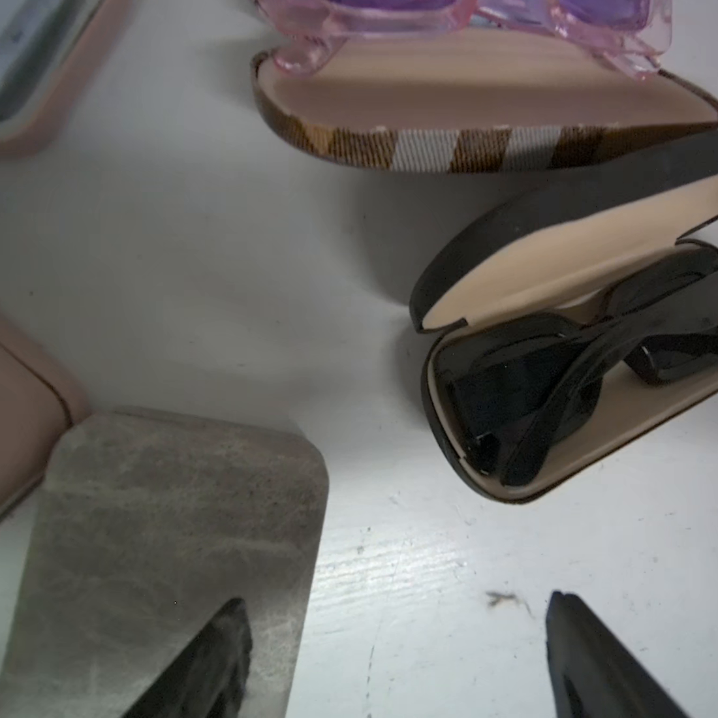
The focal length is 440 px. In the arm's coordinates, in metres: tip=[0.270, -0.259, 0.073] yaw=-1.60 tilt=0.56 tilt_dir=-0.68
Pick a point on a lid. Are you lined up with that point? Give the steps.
Lid: at (551, 245)
Spot straight below the gripper: (343, 514)
Error right in the picture ≈ 0.047 m
Error up in the picture ≈ 0.081 m
Picture right, in the arm's axes = (cos(yaw), sin(yaw)) = (cos(-1.60), sin(-1.60)) = (-0.029, -1.000)
Picture up, in the arm's axes = (-sin(yaw), cos(yaw)) = (1.000, -0.029)
Move = error right * picture right + error up * picture up = 0.047 * (-0.029, -1.000) + 0.081 * (1.000, -0.029) = (0.080, -0.049) m
Goal = tip + move = (0.270, -0.259) + (0.080, -0.049) = (0.350, -0.308) m
Distance to move = sqrt(0.080^2 + (-0.049)^2) = 0.094 m
Lined up (within 0.02 m)? 0.094 >= 0.02, so no
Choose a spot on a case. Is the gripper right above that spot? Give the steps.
Case: at (472, 101)
Spot straight below the gripper: (343, 514)
Error right in the picture ≈ 0.029 m
Error up in the picture ≈ 0.121 m
Picture right, in the arm's axes = (cos(yaw), sin(yaw)) = (cos(-1.60), sin(-1.60)) = (-0.029, -1.000)
Picture up, in the arm's axes = (-sin(yaw), cos(yaw)) = (1.000, -0.029)
Move = error right * picture right + error up * picture up = 0.029 * (-0.029, -1.000) + 0.121 * (1.000, -0.029) = (0.120, -0.033) m
Goal = tip + move = (0.270, -0.259) + (0.120, -0.033) = (0.390, -0.292) m
Distance to move = sqrt(0.120^2 + (-0.033)^2) = 0.124 m
Lined up (within 0.02 m)? 0.124 >= 0.02, so no
